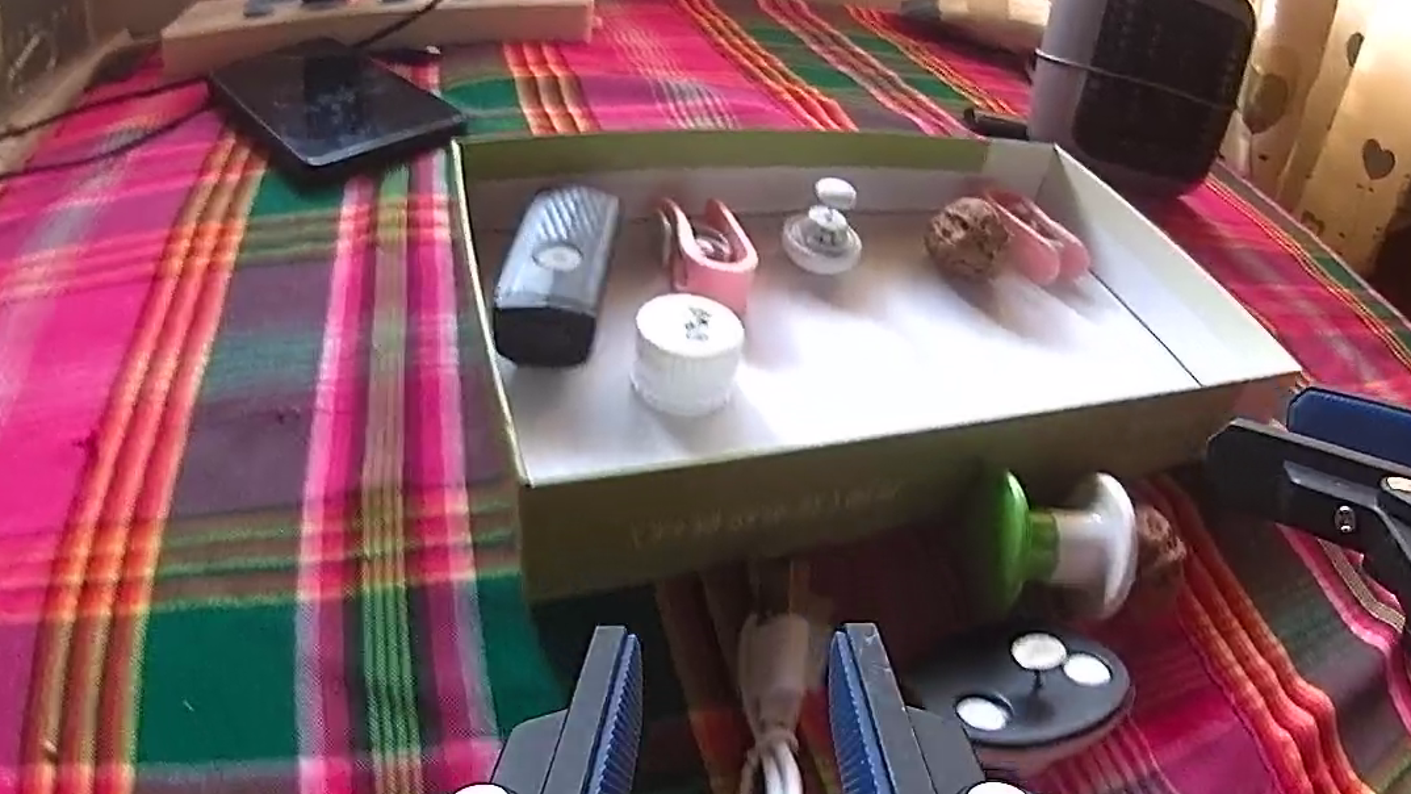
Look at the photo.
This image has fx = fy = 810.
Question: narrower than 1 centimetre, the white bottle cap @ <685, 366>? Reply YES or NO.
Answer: NO

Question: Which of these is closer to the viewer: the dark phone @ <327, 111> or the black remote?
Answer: the black remote

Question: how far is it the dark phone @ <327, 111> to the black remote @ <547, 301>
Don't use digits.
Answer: nineteen centimetres

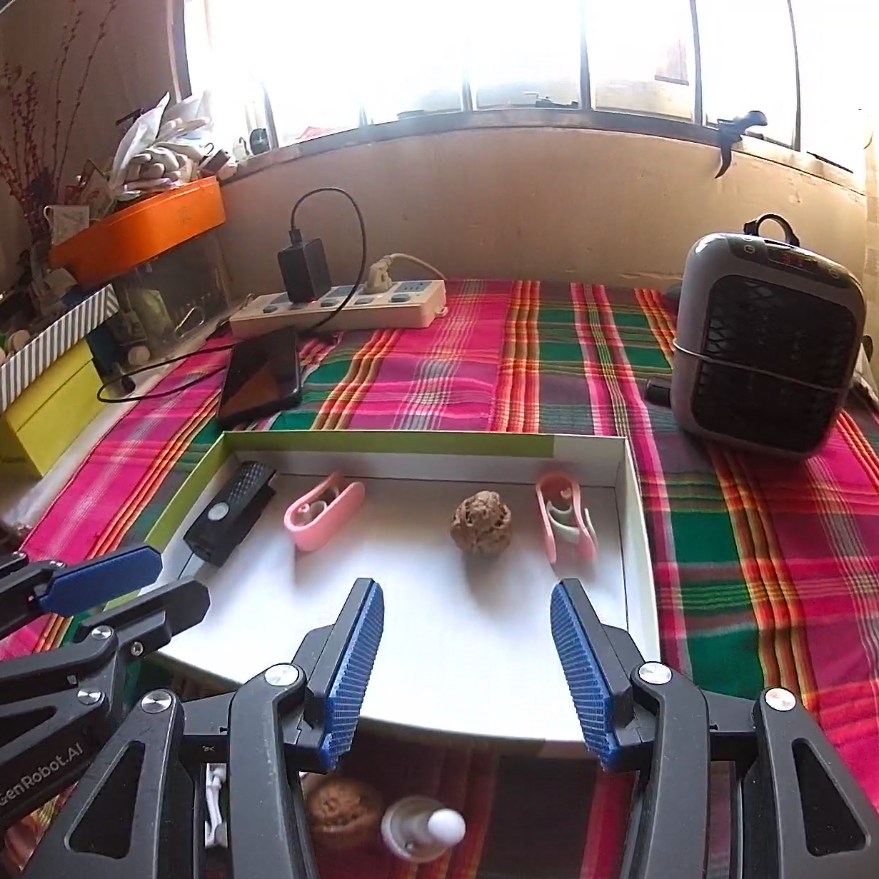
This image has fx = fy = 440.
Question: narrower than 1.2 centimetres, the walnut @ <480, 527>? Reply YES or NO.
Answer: NO

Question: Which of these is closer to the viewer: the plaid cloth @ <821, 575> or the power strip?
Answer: the plaid cloth

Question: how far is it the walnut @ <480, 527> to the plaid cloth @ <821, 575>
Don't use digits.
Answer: nineteen centimetres

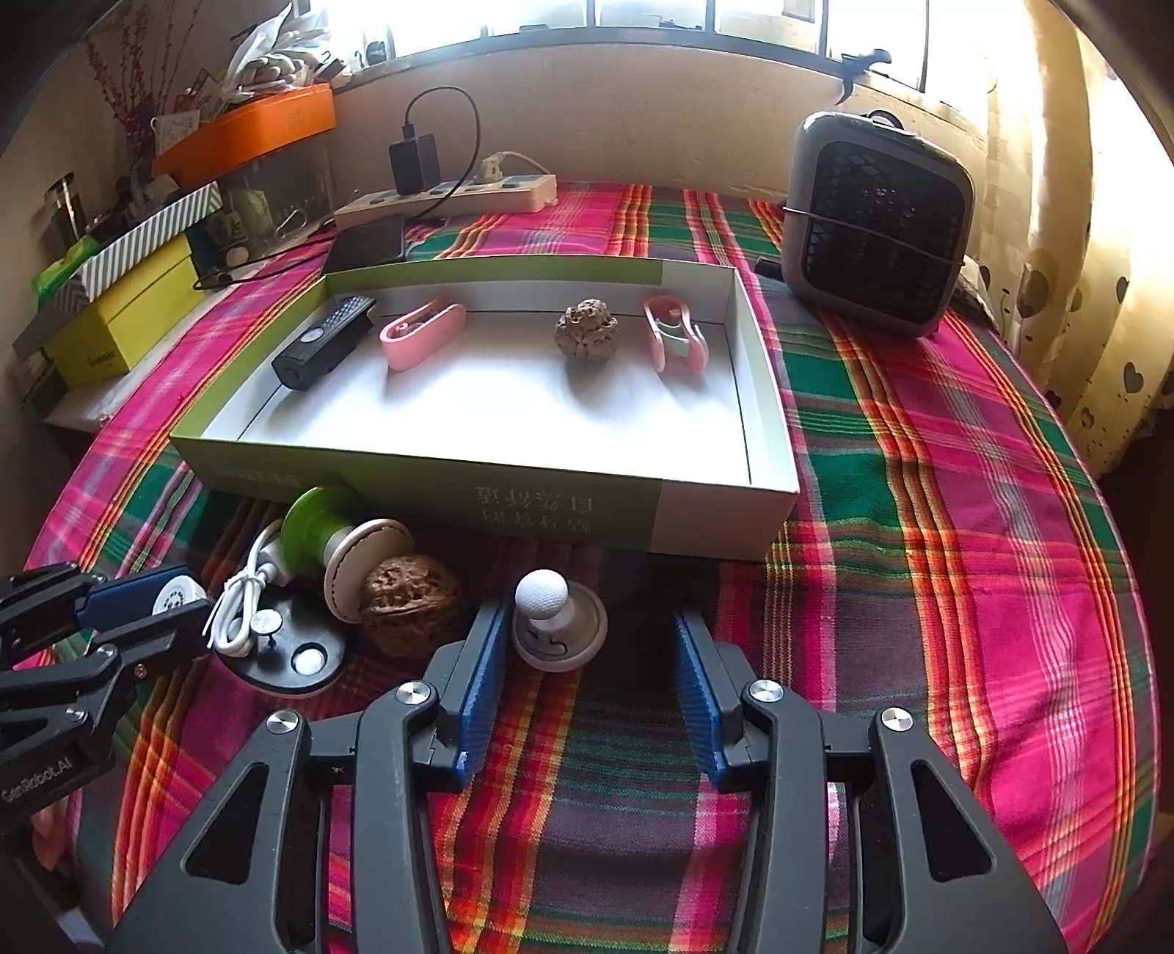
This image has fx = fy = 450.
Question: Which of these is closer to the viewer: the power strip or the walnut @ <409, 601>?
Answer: the walnut

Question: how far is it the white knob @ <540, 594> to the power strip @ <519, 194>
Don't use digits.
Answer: forty centimetres

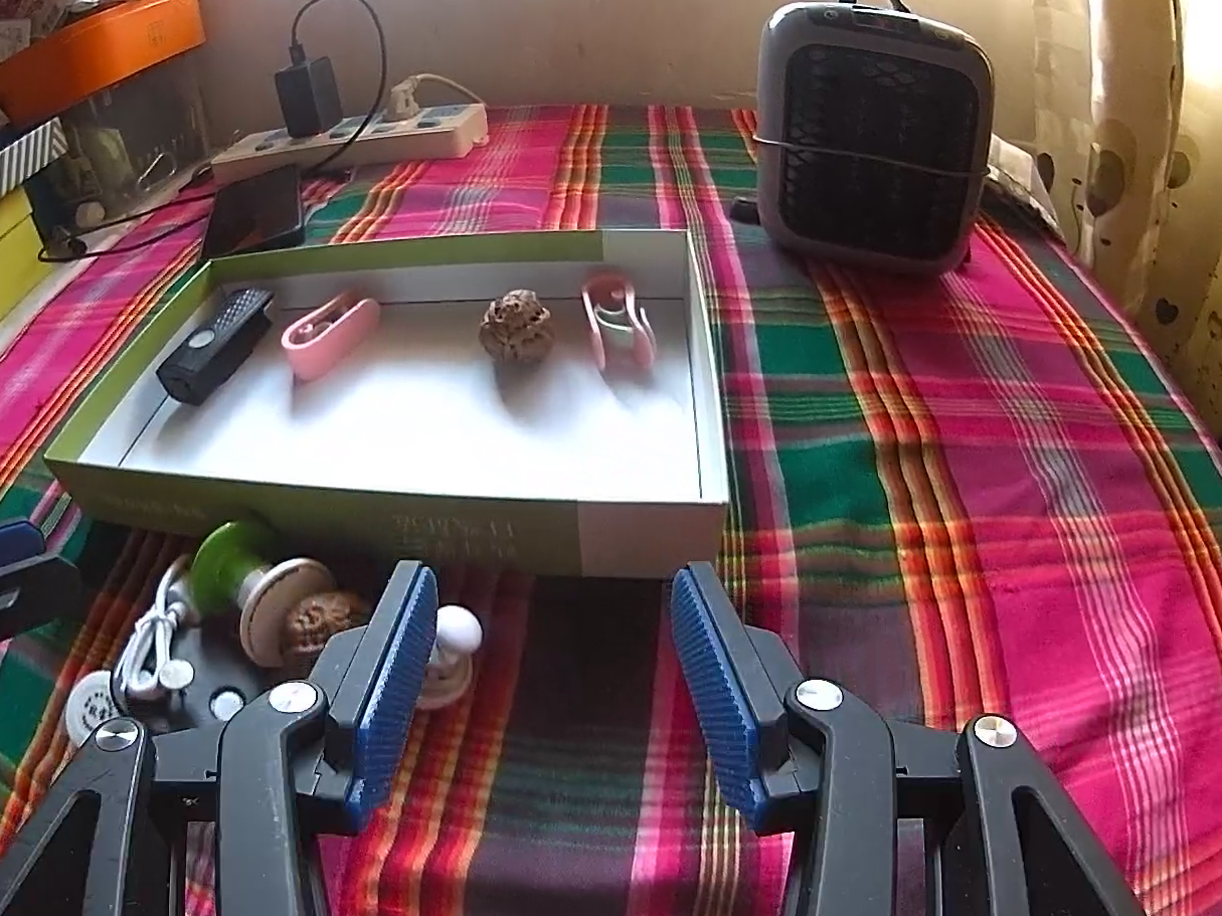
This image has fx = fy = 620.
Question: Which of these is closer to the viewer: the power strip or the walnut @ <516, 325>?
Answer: the walnut

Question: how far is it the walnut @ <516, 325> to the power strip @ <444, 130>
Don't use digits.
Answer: twenty-eight centimetres

